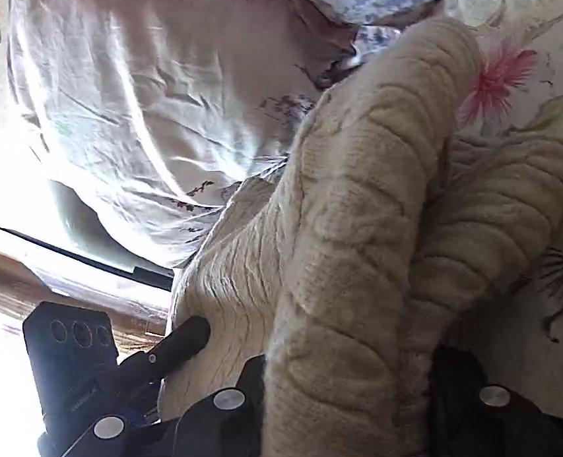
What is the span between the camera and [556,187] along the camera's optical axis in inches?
3.59

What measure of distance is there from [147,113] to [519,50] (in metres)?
0.245

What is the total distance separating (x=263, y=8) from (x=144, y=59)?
85mm

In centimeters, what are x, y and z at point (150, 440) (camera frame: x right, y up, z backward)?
(-3.0, -4.5, -7.6)

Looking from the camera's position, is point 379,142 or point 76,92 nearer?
point 379,142

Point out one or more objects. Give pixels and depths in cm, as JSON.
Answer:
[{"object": "sweater", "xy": [363, 218], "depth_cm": 8.2}]

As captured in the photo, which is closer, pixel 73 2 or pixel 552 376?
pixel 552 376

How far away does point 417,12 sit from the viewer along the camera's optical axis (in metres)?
0.186

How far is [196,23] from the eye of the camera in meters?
0.222

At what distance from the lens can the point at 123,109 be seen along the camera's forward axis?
0.971ft

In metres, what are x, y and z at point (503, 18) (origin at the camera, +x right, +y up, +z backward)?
(0.088, 0.088, -0.133)

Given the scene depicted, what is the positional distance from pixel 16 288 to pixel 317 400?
366.3 centimetres

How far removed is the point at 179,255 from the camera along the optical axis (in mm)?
554

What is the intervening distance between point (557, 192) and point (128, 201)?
40.8cm

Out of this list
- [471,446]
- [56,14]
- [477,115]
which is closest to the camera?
[471,446]

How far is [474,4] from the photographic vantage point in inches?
5.95

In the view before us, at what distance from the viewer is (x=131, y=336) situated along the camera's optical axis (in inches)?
114.61

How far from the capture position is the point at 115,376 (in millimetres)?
207
